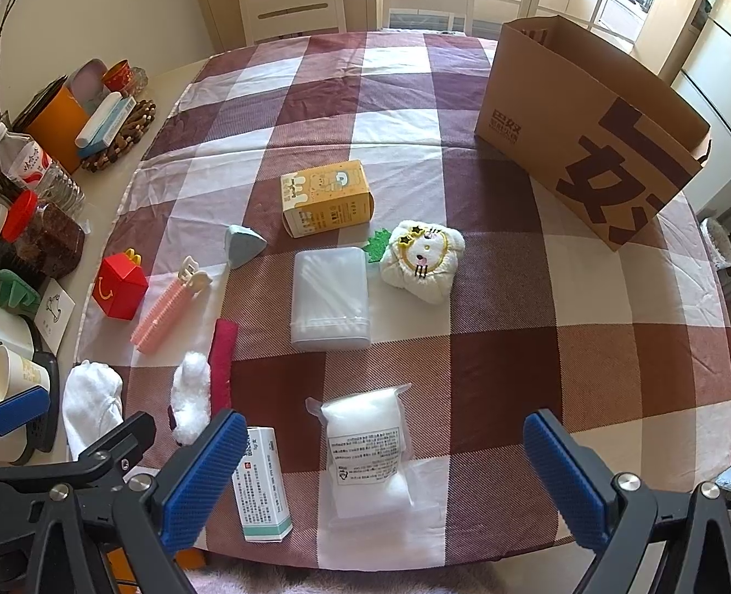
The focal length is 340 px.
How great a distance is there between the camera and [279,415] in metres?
0.263

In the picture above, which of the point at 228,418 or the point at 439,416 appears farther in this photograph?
the point at 439,416

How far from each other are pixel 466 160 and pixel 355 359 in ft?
0.846

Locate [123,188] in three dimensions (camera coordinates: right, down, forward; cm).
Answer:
(-35.2, -15.9, 37.6)

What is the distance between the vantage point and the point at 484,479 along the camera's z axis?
0.235 meters

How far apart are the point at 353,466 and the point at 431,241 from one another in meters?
0.189

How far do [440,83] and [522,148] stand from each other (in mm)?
184

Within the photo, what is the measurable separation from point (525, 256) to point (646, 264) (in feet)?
0.591

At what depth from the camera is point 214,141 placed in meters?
0.390

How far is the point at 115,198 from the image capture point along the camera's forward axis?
371mm

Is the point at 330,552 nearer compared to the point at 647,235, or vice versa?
the point at 330,552

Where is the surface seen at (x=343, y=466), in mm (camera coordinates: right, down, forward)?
(-17, 121, 220)

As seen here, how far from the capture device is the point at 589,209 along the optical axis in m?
0.306

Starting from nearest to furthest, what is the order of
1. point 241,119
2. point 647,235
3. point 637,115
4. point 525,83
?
point 637,115, point 525,83, point 647,235, point 241,119

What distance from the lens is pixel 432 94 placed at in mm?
409

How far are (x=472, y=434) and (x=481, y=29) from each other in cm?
192.8

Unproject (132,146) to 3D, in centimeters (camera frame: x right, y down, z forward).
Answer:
(-38.4, -24.9, 41.2)

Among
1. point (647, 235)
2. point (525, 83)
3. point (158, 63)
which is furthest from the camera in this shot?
point (158, 63)

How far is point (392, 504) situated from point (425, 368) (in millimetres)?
117

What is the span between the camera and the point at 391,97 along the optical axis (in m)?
0.406

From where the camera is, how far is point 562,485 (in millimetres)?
72

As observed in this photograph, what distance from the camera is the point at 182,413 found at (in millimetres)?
205

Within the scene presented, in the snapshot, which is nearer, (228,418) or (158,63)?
(228,418)
